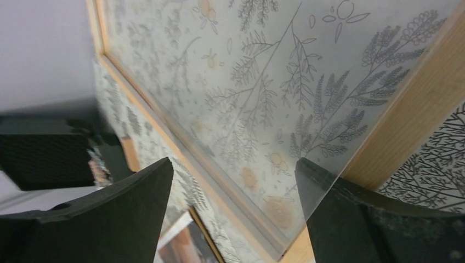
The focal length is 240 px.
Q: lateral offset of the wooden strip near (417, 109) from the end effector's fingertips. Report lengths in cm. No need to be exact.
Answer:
7 right
